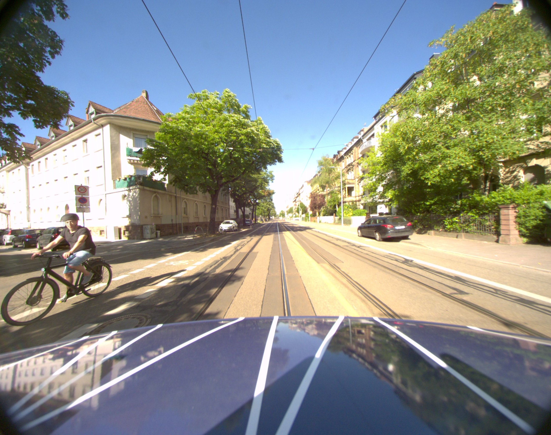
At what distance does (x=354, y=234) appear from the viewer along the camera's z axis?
18.1 meters

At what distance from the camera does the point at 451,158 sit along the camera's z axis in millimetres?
8817

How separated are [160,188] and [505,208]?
22.4 metres

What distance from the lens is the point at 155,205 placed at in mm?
16754

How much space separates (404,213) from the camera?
48.7ft

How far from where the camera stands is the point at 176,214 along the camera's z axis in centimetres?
1980

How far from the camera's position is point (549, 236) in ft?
24.9

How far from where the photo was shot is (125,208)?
15628mm

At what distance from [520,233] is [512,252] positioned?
1.18 metres

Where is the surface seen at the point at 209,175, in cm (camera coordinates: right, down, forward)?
(-708, -464, 2056)

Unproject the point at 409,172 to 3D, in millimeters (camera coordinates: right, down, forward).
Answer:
(8046, -2866, 11736)

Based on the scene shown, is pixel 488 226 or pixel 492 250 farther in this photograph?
pixel 488 226

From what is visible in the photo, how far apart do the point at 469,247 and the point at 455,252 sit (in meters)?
1.11

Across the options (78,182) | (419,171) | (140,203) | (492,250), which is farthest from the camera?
(78,182)

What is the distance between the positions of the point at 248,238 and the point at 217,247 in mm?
4294

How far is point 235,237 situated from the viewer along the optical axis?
17.7 m

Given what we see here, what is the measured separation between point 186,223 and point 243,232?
21.4ft

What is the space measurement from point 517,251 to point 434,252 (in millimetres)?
2644

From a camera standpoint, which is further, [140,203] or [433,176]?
[140,203]

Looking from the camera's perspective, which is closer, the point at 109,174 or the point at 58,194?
the point at 109,174

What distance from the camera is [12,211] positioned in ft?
98.2

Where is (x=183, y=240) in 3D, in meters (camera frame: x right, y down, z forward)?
(-7.31, 1.66, 15.28)

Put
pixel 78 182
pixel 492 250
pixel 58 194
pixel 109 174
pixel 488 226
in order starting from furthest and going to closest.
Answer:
pixel 58 194, pixel 78 182, pixel 109 174, pixel 488 226, pixel 492 250
